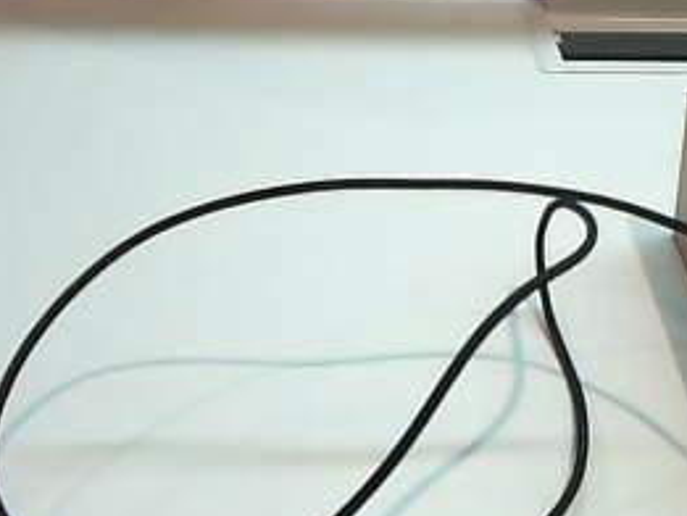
<question>distance from camera to point (43,169)? Give it in m.</question>
<answer>About 0.554 m.</answer>
<question>How far is point (475,512) from where the picture was taken? Give it in m.</question>
<answer>About 0.347 m.</answer>
<question>Camera distance of point (454,46)? Give it in m.</question>
<answer>It's about 0.685 m away.</answer>
